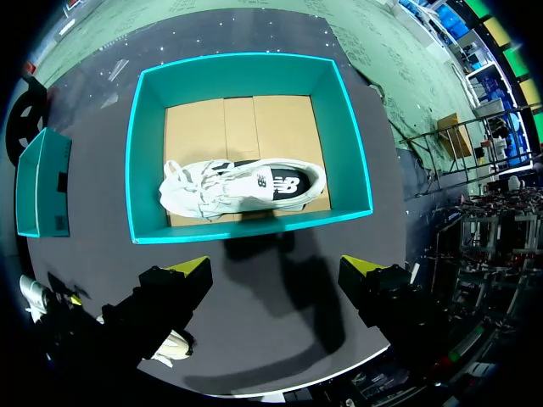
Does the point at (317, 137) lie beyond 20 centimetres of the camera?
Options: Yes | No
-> Yes
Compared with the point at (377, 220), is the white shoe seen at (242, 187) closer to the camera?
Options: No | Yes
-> Yes
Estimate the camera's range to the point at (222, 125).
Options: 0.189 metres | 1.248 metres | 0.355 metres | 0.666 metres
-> 0.355 metres
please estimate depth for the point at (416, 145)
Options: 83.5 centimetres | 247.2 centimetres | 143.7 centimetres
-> 143.7 centimetres
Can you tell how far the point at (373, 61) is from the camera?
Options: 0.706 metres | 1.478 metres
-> 1.478 metres
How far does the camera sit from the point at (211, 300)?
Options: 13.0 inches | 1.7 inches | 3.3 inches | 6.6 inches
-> 13.0 inches
